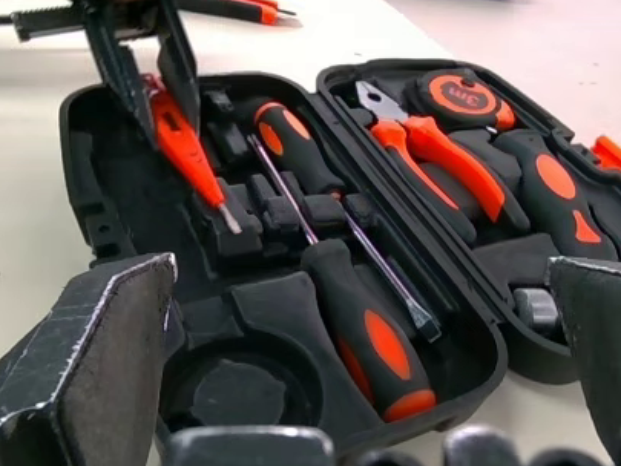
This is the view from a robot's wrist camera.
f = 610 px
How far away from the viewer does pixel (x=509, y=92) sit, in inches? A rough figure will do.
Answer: roughly 17 inches
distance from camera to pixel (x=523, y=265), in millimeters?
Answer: roughly 284 millimeters
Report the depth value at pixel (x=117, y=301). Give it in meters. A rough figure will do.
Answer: roughly 0.08 meters
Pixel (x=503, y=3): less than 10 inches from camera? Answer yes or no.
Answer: no
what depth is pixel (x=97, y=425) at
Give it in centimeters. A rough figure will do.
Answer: roughly 6 centimeters
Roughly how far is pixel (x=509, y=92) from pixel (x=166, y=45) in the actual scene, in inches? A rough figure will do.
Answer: roughly 9 inches
